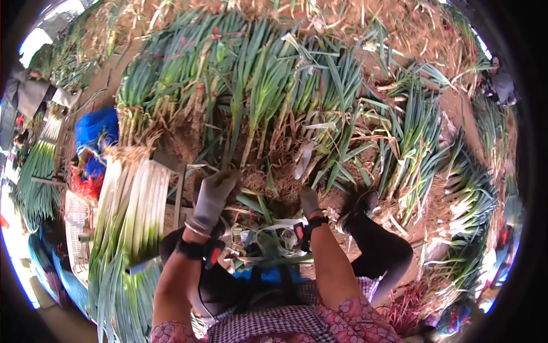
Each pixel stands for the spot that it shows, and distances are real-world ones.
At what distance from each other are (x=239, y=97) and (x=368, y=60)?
34.74 inches

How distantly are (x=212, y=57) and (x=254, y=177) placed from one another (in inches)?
22.85

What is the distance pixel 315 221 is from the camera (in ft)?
1.429

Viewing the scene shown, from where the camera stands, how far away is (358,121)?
30.15 inches

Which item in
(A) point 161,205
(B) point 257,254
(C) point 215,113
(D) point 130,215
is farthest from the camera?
(C) point 215,113

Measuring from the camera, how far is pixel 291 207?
2.366 feet

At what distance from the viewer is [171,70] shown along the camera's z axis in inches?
28.32

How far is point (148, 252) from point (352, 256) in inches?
32.48

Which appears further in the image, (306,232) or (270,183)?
(270,183)

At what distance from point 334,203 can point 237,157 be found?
1.519 feet

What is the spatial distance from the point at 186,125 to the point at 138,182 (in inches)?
12.88

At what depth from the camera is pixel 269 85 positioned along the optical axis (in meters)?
0.688

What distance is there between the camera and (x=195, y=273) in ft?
0.935

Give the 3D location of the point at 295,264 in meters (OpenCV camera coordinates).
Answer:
(0.144, 0.435, 0.666)

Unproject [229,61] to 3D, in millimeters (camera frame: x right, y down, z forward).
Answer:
(-158, -497, 727)

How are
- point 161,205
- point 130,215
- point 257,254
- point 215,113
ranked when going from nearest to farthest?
1. point 130,215
2. point 161,205
3. point 257,254
4. point 215,113

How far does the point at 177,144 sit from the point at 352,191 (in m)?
0.830

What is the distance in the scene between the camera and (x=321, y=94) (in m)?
0.741

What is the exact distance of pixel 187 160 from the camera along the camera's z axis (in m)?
0.727

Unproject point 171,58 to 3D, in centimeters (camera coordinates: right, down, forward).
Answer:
(-50.2, -58.6, 73.5)

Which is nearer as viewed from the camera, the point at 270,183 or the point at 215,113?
the point at 270,183

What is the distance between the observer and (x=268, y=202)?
715 millimetres

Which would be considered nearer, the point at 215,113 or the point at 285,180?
the point at 285,180
